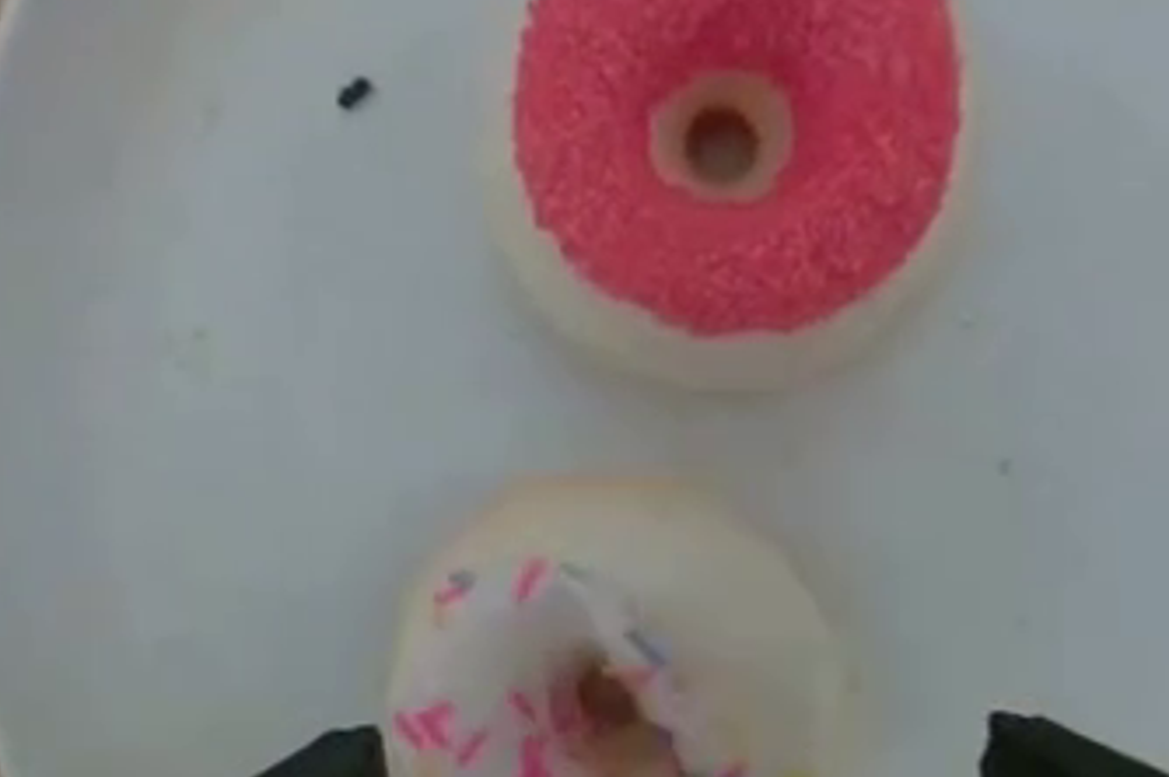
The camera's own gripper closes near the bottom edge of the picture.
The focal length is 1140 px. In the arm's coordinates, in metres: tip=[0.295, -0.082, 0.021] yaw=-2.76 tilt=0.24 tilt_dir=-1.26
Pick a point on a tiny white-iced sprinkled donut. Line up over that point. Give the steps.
Tiny white-iced sprinkled donut: at (617, 698)
Spot straight below the gripper: (663, 720)
Gap right in the picture ≈ -0.005 m
Gap up in the picture ≈ 0.002 m
Picture right, in the arm's axes = (cos(yaw), sin(yaw)) = (cos(-2.76), sin(-2.76)) = (-0.928, -0.372)
Picture up, in the arm's axes = (-sin(yaw), cos(yaw)) = (0.372, -0.928)
Move = gap right * picture right + gap up * picture up = -0.005 * (-0.928, -0.372) + 0.002 * (0.372, -0.928) = (0.005, 0.000) m
New position = tip + move = (0.295, -0.082) + (0.005, 0.000) = (0.300, -0.082) m
Length of the move = sqrt(0.005^2 + 0.000^2) = 0.005 m
Lined up before the move (within 0.02 m)? 0.005 < 0.02, so yes
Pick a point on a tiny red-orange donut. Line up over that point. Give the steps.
Tiny red-orange donut: at (733, 141)
Spot straight below the gripper: (663, 720)
Gap right in the picture ≈ 0.006 m
Gap up in the picture ≈ 0.059 m
Picture right, in the arm's axes = (cos(yaw), sin(yaw)) = (cos(-2.76), sin(-2.76)) = (-0.928, -0.372)
Picture up, in the arm's axes = (-sin(yaw), cos(yaw)) = (0.372, -0.928)
Move = gap right * picture right + gap up * picture up = 0.006 * (-0.928, -0.372) + 0.059 * (0.372, -0.928) = (0.016, -0.057) m
New position = tip + move = (0.295, -0.082) + (0.016, -0.057) = (0.311, -0.139) m
Length of the move = sqrt(0.016^2 + (-0.057)^2) = 0.059 m
Lined up before the move (within 0.02 m)? 0.059 >= 0.02, so no
